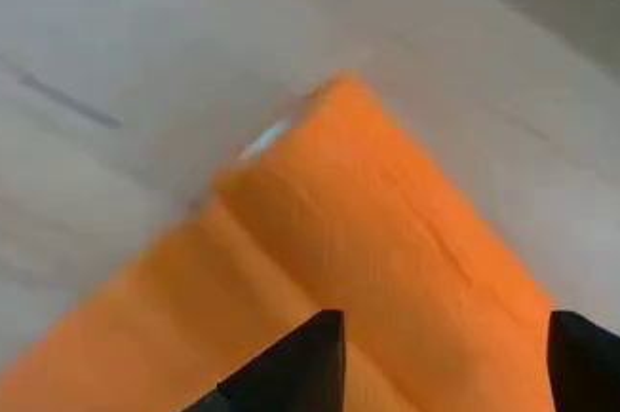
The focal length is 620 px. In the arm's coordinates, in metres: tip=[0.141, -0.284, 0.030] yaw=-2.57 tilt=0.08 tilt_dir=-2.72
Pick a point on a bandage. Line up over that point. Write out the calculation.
Bandage: pixel (383, 297)
Going straight down, the gripper lands at: (432, 280)
Error right in the picture ≈ -0.011 m
Error up in the picture ≈ -0.004 m
Picture right, in the arm's axes = (cos(yaw), sin(yaw)) = (cos(-2.57), sin(-2.57)) = (-0.841, -0.541)
Picture up, in the arm's axes = (-sin(yaw), cos(yaw)) = (0.541, -0.841)
Move = error right · picture right + error up · picture up = -0.011 · (-0.841, -0.541) + (-0.004) · (0.541, -0.841) = (0.007, 0.009) m
New position = tip + move = (0.141, -0.284) + (0.007, 0.009) = (0.148, -0.275) m
Length of the move = √(0.007² + 0.009²) = 0.011 m
Lined up before moving (within 0.02 m)? 0.011 < 0.02, so yes
